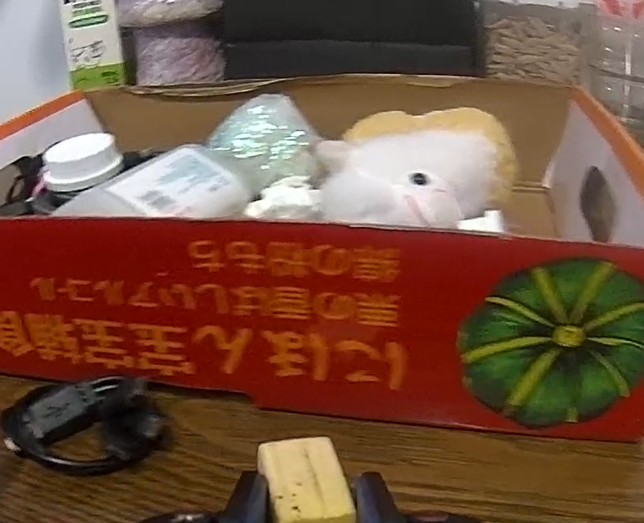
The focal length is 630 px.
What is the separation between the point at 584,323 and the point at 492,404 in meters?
0.041

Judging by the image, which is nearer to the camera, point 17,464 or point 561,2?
point 17,464

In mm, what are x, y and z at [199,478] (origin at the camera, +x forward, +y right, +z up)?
(185, -38, -67)

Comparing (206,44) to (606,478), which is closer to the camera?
(606,478)

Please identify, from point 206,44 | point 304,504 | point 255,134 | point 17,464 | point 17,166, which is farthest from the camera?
point 206,44

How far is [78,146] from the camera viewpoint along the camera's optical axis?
0.309 m

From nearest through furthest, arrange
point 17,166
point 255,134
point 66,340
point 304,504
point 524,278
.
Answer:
1. point 304,504
2. point 524,278
3. point 66,340
4. point 255,134
5. point 17,166

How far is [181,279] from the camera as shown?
0.189 meters

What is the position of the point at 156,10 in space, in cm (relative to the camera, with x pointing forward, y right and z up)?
(64.2, -18.1, 28.4)

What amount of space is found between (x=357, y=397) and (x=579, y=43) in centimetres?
50.4

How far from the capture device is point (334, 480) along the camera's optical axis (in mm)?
152

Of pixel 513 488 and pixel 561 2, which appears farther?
pixel 561 2

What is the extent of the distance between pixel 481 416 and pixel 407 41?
488 mm

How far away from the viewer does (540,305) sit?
169 mm

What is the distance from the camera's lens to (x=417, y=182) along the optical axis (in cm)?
25.4

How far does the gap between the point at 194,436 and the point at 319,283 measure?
0.231ft

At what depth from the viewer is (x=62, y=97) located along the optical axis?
0.396 meters

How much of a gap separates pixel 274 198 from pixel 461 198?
0.283 feet

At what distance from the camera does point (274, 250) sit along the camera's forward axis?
177mm

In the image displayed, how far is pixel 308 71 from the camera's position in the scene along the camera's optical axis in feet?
2.094

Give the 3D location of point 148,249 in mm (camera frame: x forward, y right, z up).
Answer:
(185, -52, 4)

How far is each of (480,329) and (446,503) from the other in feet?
0.172

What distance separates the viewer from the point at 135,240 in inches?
7.25
